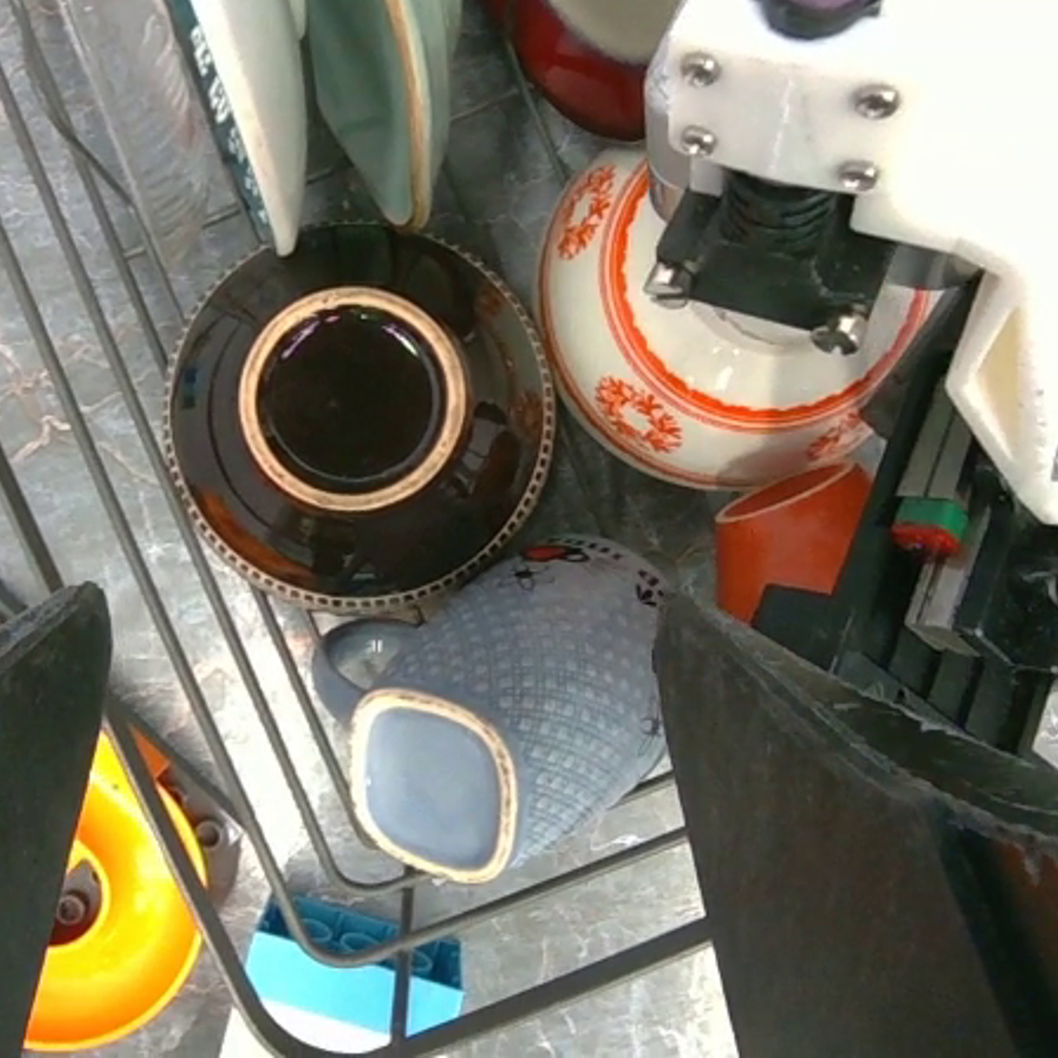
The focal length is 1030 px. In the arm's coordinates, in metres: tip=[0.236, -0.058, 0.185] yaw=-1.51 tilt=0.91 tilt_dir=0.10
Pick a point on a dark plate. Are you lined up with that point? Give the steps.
Dark plate: at (357, 480)
Spot straight below the gripper: (410, 578)
Error right in the image: about -0.012 m
Error up in the image: about 0.025 m
Image right, in the arm's axes = (cos(yaw), sin(yaw)) = (cos(-1.51), sin(-1.51)) = (0.061, -0.998)
Image up, in the arm's axes = (-sin(yaw), cos(yaw)) = (0.998, 0.061)
Move = error right * image right + error up * image up = -0.012 * (0.061, -0.998) + 0.025 * (0.998, 0.061) = (0.024, 0.014) m
Goal = tip + move = (0.236, -0.058) + (0.024, 0.014) = (0.260, -0.044) m
Length of the move = sqrt(0.024^2 + 0.014^2) = 0.028 m
Lined up (within 0.02 m)? 0.028 >= 0.02, so no
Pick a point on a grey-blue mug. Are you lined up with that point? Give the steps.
Grey-blue mug: at (497, 702)
Spot straight below the gripper: (410, 578)
Error right in the image: about 0.020 m
Error up in the image: about -0.023 m
Image right, in the arm's axes = (cos(yaw), sin(yaw)) = (cos(-1.51), sin(-1.51)) = (0.061, -0.998)
Image up, in the arm's axes = (-sin(yaw), cos(yaw)) = (0.998, 0.061)
Move = error right * image right + error up * image up = 0.020 * (0.061, -0.998) + (-0.023) * (0.998, 0.061) = (-0.022, -0.021) m
Goal = tip + move = (0.236, -0.058) + (-0.022, -0.021) = (0.214, -0.079) m
Length of the move = sqrt((-0.022)^2 + (-0.021)^2) = 0.030 m
Lined up (within 0.02 m)? 0.030 >= 0.02, so no
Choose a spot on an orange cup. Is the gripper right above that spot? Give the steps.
Orange cup: at (789, 525)
Spot straight below the gripper: (410, 578)
Error right in the image: about 0.093 m
Error up in the image: about 0.013 m
Image right, in the arm's axes = (cos(yaw), sin(yaw)) = (cos(-1.51), sin(-1.51)) = (0.061, -0.998)
Image up, in the arm's axes = (-sin(yaw), cos(yaw)) = (0.998, 0.061)
Move = error right * image right + error up * image up = 0.093 * (0.061, -0.998) + 0.013 * (0.998, 0.061) = (0.019, -0.092) m
Goal = tip + move = (0.236, -0.058) + (0.019, -0.092) = (0.255, -0.150) m
Length of the move = sqrt(0.019^2 + (-0.092)^2) = 0.094 m
Lined up (within 0.02 m)? 0.094 >= 0.02, so no
